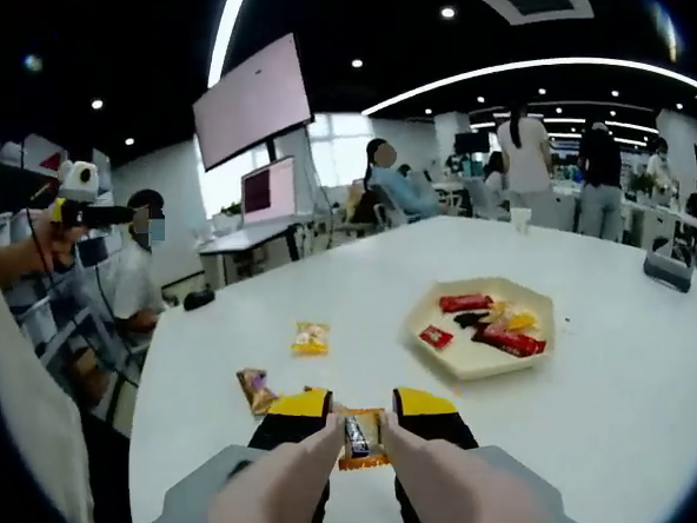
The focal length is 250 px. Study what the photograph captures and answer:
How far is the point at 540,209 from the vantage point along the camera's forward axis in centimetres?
135.2

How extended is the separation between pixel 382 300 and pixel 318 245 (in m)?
3.59

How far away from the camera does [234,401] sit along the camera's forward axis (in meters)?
0.25

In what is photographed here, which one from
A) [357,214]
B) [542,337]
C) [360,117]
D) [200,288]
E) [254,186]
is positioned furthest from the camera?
[360,117]

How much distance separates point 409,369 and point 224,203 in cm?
460.9

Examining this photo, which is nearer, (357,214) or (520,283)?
(520,283)

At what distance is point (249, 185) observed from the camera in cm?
97.6

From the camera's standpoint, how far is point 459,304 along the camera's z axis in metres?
0.34

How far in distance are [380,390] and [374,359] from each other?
2.08 inches

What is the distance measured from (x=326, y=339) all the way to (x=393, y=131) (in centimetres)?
603.2

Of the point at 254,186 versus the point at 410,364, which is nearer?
the point at 410,364

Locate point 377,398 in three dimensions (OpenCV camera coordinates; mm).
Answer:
(29, 144, 232)

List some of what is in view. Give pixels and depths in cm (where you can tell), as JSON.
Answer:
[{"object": "white cup", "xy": [522, 219], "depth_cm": 63.9}, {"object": "brown packet", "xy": [257, 390], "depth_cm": 24.5}, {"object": "orange-brown wrapped snack bar", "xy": [359, 439], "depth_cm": 9.4}, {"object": "beige tray", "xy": [452, 357]}, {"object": "yellow packet", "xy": [311, 337], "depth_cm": 34.0}]

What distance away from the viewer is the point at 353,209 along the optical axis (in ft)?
9.35

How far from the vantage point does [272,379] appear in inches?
11.22

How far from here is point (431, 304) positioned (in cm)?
35.9

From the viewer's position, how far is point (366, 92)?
14.146 feet

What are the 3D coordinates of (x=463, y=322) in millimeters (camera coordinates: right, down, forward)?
(157, 82, 308)
